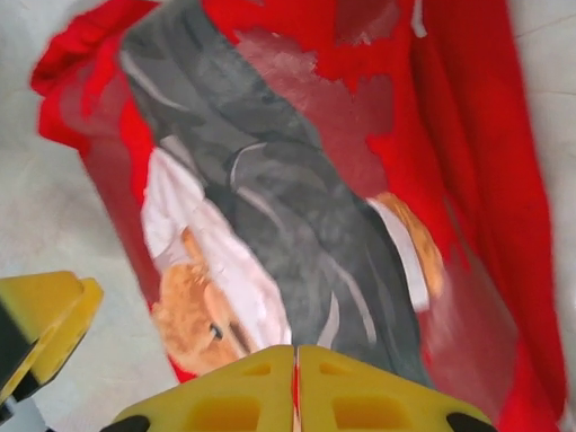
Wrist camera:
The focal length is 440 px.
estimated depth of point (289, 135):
5 inches
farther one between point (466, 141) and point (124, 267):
point (124, 267)
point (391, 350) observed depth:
6 inches
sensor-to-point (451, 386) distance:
5 inches
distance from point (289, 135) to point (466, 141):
2 inches
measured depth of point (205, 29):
5 inches
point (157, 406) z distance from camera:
3 inches
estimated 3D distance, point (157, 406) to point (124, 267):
11 inches
